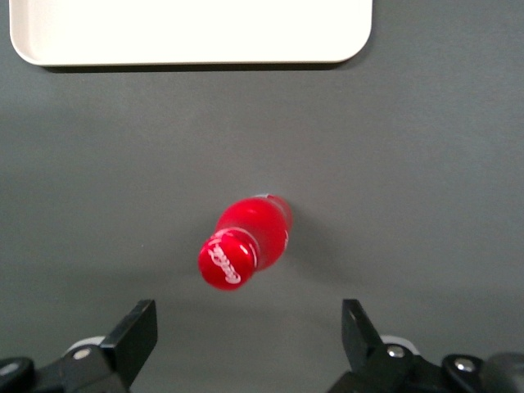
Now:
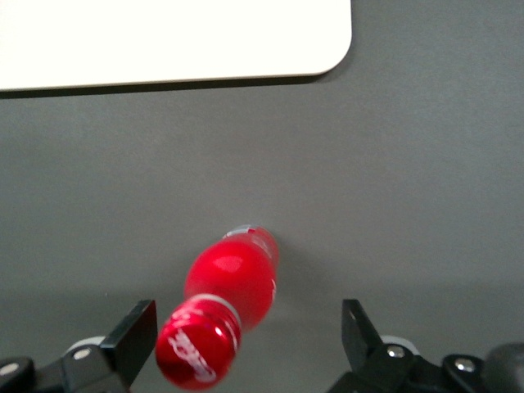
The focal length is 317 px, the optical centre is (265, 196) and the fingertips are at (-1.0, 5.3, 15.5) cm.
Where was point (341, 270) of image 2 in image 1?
[349, 239]
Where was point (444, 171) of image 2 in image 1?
[448, 155]
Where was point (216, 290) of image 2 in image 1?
[243, 226]
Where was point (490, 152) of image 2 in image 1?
[492, 141]
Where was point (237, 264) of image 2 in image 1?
[259, 212]
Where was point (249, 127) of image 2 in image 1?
[273, 107]
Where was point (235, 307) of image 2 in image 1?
[256, 240]
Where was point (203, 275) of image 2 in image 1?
[232, 218]
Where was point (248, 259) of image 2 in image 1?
[267, 212]
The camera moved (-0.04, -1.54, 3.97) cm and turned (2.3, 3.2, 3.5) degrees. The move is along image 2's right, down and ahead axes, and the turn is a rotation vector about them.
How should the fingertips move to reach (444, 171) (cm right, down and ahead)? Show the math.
Match in image 1: (448, 155)
Lens distortion: small
Corrected for the turn = (448, 155) rotated by (-2.3, -3.2, -3.5) degrees = (422, 159)
Disparity in x = 422 - 444 = -22 px
Pixels from centre = 422 - 265 = 157 px
Depth = (focal length * move right - pixels from centre * move ahead) / disparity = (317 * (-0.04) - 157 * 3.97) / (-22) = (-12.68 - 623.29) / (-22) = -635.97 / (-22) = 28.9 cm
Right of the camera = (x - centre x) * depth / focal length = (444 - 265) * 28.9 / 317 = 16.3 cm
Down from the camera = (y - centre y) * depth / focal length = (171 - 196) * 28.9 / 317 = -2.3 cm
From the fingertips = (right, down, depth) - fingertips = (16.3, -2.3, 28.9) - (-1.0, 5.3, 15.5) = (17.3, -7.6, 13.4) cm
If I closed now, would that point be between the fingertips? no
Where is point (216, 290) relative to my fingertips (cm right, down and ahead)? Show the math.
Match in image 1: (243, 226)
Lens distortion: small
Corrected for the turn = (243, 226) rotated by (-2.3, -3.2, -3.5) degrees = (227, 241)
Disparity in y = 241 - 290 = -49 px
Pixels from centre = 241 - 196 = 45 px
Depth = (focal length * move down - pixels from centre * move ahead) / disparity = (317 * (-1.54) - 45 * 3.97) / (-49) = (-488.18 - 178.65) / (-49) = -666.83 / (-49) = 13.6 cm
Right of the camera = (x - centre x) * depth / focal length = (216 - 265) * 13.6 / 317 = -2.1 cm
Down from the camera = (y - centre y) * depth / focal length = (290 - 196) * 13.6 / 317 = 4.0 cm
From the fingertips = (right, down, depth) - fingertips = (-2.1, 4.0, 13.6) - (-1.0, 5.3, 15.5) = (-1.1, -1.3, -1.9) cm
If I closed now, would that point be between the fingertips? maybe
